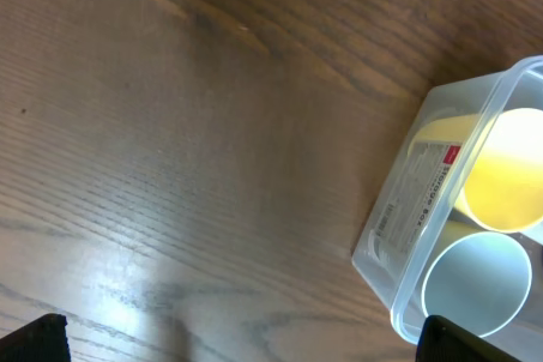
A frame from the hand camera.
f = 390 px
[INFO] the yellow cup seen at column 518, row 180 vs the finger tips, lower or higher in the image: higher
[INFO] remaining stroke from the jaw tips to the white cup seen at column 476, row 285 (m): 0.154
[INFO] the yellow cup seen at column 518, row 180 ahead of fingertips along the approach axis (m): 0.164
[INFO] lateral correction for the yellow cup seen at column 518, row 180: right
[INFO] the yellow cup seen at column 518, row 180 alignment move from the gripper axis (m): right by 0.186 and down by 0.029
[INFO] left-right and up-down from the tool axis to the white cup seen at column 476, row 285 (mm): right by 174 and down by 108
